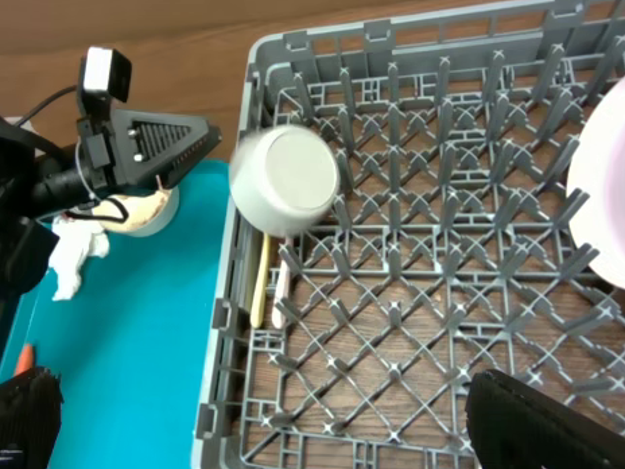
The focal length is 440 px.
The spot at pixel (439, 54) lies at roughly 52 centimetres from the camera.
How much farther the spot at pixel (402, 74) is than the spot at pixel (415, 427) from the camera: 13 centimetres.
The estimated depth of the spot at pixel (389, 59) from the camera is 54 centimetres.
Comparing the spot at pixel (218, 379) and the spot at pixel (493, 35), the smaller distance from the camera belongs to the spot at pixel (218, 379).
